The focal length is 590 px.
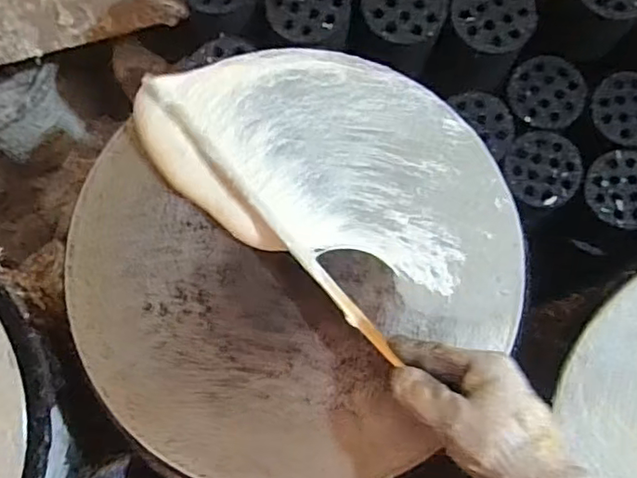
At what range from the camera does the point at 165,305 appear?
491 millimetres

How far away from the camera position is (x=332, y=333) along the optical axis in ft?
1.591

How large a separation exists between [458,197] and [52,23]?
30.15 inches

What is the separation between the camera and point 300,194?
51.5 centimetres

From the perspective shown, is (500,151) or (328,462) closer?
(328,462)

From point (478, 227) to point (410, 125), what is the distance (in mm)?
107

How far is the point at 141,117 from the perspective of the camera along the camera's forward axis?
1.703 feet

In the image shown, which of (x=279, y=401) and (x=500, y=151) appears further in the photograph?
(x=500, y=151)

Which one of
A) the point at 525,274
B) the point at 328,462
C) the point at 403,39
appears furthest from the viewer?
the point at 403,39

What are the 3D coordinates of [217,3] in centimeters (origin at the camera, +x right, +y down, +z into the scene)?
(-12.1, -27.4, 74.9)

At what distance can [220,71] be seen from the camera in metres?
0.549

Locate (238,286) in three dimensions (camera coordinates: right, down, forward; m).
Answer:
(-0.068, 0.042, 0.495)

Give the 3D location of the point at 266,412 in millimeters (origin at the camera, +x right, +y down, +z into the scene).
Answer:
(-43, 144, 471)

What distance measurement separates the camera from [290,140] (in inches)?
20.95

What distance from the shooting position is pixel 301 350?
0.482 metres

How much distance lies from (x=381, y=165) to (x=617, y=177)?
0.420m

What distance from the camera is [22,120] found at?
1.116m

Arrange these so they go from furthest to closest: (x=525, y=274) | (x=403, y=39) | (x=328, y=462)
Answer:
(x=403, y=39) → (x=525, y=274) → (x=328, y=462)

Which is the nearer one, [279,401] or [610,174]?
[279,401]

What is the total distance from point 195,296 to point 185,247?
0.043 meters

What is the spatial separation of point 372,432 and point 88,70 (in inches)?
42.32

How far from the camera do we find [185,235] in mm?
507

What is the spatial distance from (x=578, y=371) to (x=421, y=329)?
13.5cm
